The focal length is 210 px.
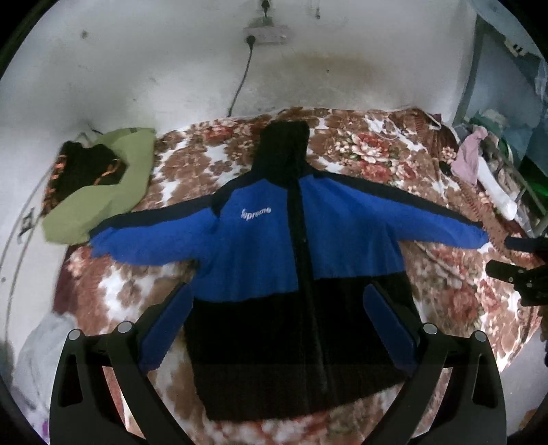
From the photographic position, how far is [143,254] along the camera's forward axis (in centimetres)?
50.3

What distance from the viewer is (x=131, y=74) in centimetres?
57.7

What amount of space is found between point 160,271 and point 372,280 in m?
0.535

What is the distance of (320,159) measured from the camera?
2.514 ft

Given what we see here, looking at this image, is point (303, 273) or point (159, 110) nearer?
point (303, 273)

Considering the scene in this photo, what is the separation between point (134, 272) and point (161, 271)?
0.093m

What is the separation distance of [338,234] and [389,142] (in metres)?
0.609

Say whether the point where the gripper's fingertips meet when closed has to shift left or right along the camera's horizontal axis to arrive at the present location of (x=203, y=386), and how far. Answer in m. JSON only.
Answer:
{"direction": "left", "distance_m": 0.142}

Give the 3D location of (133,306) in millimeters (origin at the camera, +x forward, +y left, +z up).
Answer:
(421, 373, -210)

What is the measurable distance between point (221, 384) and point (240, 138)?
33.04 inches

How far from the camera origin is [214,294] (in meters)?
0.430

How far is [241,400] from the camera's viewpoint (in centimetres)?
28.5

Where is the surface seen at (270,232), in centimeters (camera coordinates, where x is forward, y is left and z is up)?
(54.0, 1.7, -2.0)

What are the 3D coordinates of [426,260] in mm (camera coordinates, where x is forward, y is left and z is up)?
(483, -423, -101)

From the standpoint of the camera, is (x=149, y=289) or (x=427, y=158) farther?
(x=427, y=158)

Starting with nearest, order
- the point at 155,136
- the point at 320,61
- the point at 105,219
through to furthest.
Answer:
1. the point at 105,219
2. the point at 320,61
3. the point at 155,136

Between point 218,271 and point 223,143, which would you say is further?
point 223,143

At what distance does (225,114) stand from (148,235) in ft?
2.116

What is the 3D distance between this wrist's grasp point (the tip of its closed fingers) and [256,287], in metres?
0.337

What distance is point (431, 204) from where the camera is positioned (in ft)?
1.995

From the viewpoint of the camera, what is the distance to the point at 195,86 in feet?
2.353

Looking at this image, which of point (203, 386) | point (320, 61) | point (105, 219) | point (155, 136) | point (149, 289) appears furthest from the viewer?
point (155, 136)

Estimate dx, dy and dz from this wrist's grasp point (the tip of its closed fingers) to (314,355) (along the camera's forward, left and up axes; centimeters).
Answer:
(22.5, -7.3, -22.3)

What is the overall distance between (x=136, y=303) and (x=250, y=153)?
0.646m

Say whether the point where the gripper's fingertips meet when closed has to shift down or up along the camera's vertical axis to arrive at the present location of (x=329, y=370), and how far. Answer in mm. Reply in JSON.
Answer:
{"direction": "down", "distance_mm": 249}

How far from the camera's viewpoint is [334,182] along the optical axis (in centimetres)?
63.8

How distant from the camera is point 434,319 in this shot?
0.378 meters
